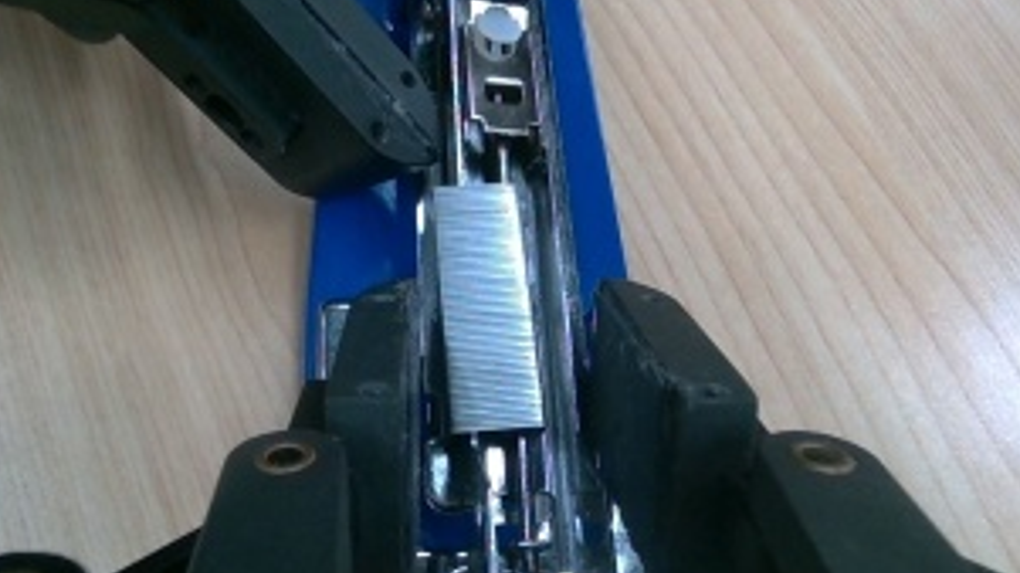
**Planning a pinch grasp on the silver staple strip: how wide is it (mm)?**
11 mm or so.

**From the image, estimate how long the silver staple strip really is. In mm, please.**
Maybe 30 mm.

